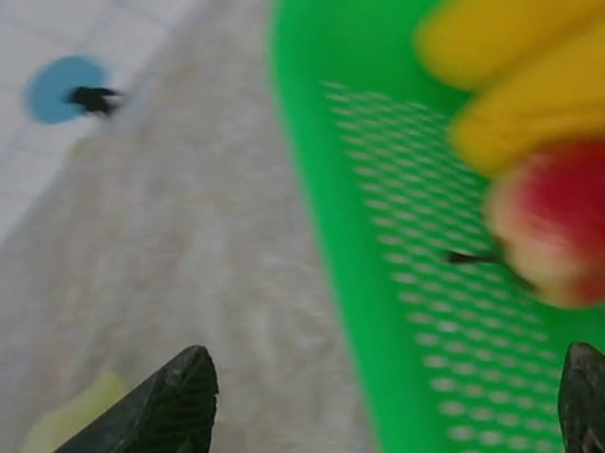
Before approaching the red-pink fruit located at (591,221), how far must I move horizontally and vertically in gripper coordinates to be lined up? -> Right 6.6cm and down 2.8cm
